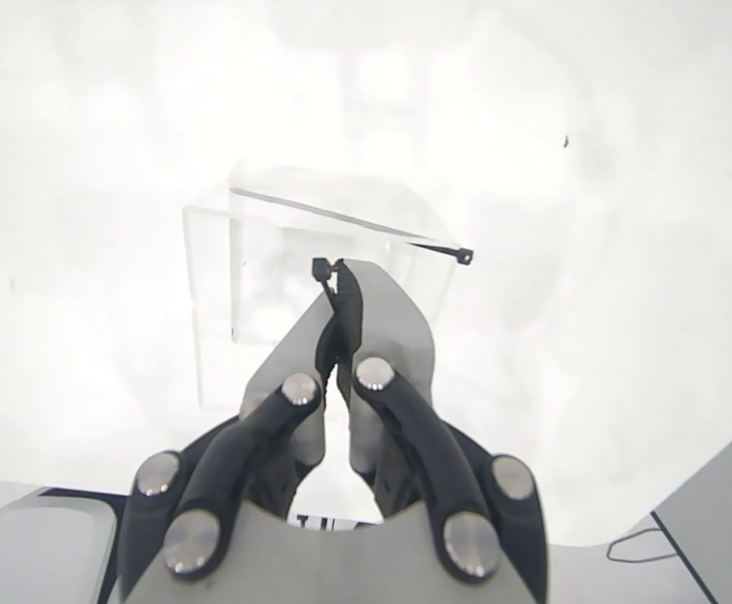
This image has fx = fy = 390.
depth from camera for pixel [227, 232]
Tell me briefly.
15.8cm or so.
Work out how far pixel [227, 232] is from pixel [38, 594]. Tell me briefly.
Looks like 47.9cm.
What is the true 3D distance from pixel [309, 206] to pixel [529, 140]? Answer in a sentence.
The distance is about 9.0cm.
Identify whichever of pixel [38, 594] and pixel [549, 57] lies farther from the camera. Answer in a sentence.
I think pixel [38, 594].
What is the distance between the camera and pixel [723, 67]? Tell me briefly.
Approximately 13.4cm.
If you stretched a string from pixel [723, 67] straight to pixel [549, 57], how long would it be? Answer in a sentence.
They're about 6.2cm apart.
